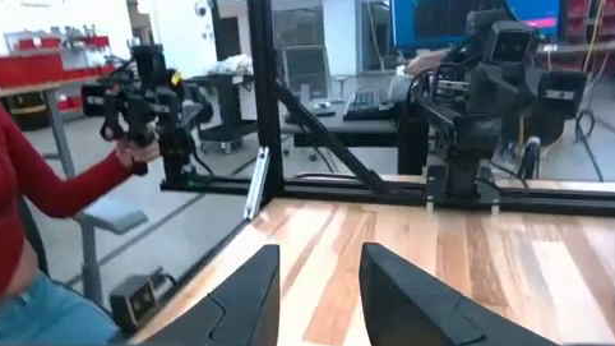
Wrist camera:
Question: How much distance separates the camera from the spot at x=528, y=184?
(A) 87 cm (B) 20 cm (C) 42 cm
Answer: (A) 87 cm

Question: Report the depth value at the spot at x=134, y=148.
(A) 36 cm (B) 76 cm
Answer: (B) 76 cm

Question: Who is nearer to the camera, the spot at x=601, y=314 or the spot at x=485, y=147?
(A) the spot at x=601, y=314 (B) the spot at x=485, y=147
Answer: (A) the spot at x=601, y=314

